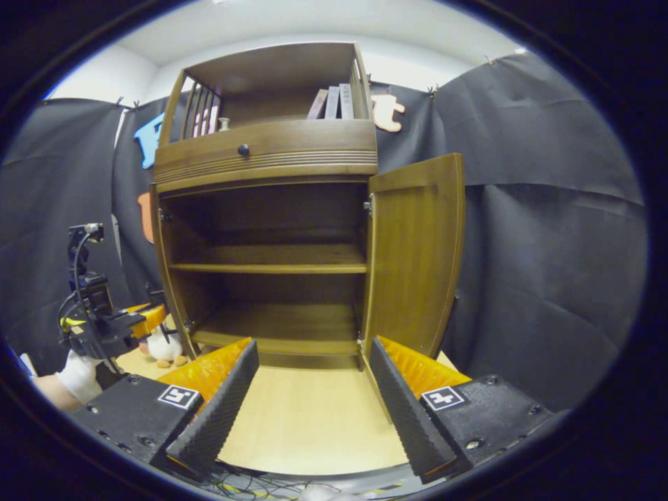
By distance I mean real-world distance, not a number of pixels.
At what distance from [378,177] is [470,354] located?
3.405 ft

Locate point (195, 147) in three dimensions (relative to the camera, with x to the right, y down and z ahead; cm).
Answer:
(-32.5, -28.8, 40.3)

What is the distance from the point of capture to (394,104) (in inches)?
36.56

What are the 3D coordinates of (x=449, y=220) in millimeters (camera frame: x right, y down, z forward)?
(117, -35, 202)

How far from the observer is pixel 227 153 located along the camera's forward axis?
1.367 feet

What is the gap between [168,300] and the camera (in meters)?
0.489

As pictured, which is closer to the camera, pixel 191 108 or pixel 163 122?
pixel 163 122

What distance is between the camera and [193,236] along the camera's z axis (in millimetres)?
623

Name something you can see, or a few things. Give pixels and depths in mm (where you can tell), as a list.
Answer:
- round knob [242,149]: 403 mm
- pale wooden tabletop [298,425]

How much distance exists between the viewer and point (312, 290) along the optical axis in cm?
92.0

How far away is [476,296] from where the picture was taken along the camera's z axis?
87.2cm

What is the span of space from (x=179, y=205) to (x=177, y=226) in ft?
0.243

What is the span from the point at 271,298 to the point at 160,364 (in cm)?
56.5

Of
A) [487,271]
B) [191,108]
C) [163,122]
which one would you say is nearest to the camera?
[163,122]

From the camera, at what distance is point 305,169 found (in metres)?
0.434

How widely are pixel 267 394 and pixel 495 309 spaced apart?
90.8 centimetres

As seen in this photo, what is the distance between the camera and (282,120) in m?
0.744

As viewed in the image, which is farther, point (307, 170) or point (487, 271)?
point (487, 271)
